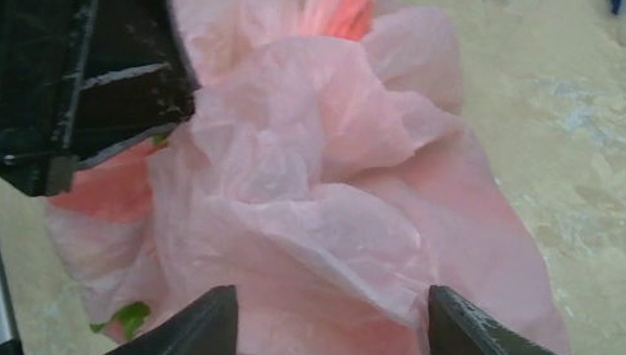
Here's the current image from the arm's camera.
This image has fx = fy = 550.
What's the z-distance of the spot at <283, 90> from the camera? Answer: 0.180 m.
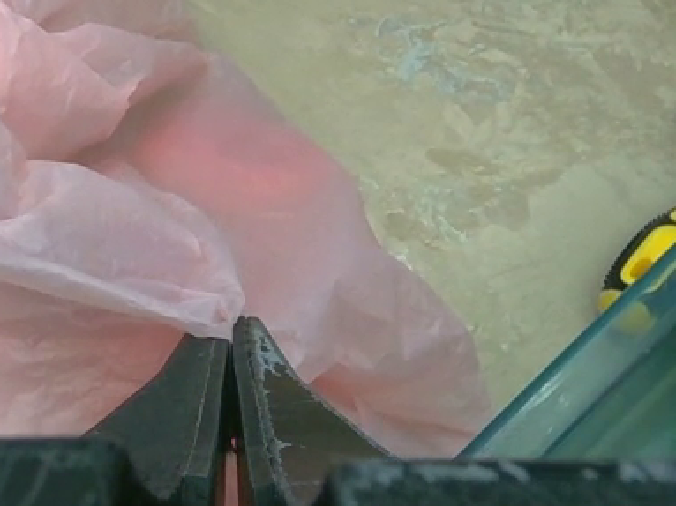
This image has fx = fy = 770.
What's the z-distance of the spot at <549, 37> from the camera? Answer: 0.354 m.
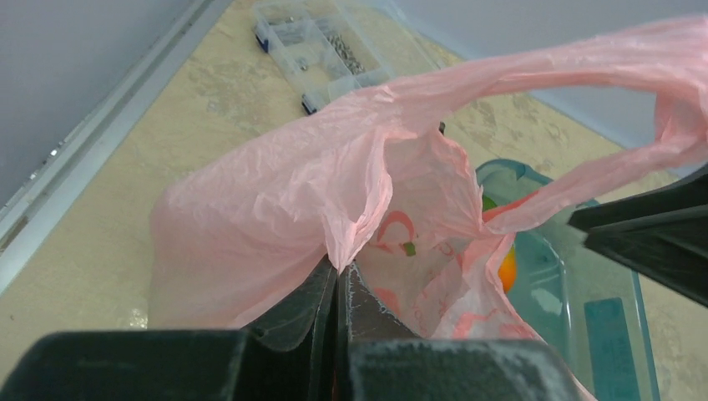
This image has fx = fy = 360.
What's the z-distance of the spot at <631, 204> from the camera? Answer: 0.224 m.
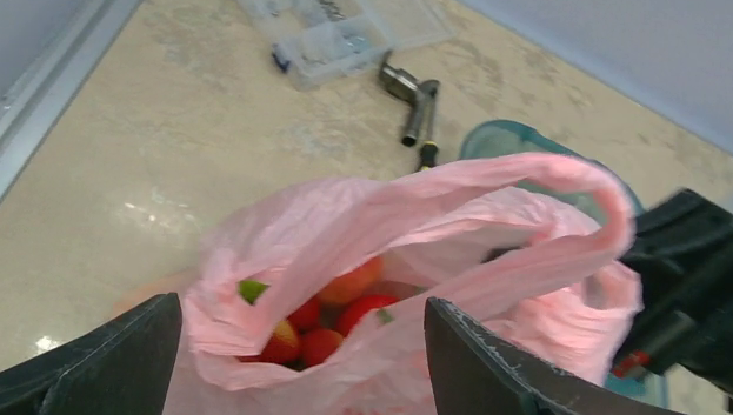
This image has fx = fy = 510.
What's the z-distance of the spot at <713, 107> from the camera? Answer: 0.858 m.
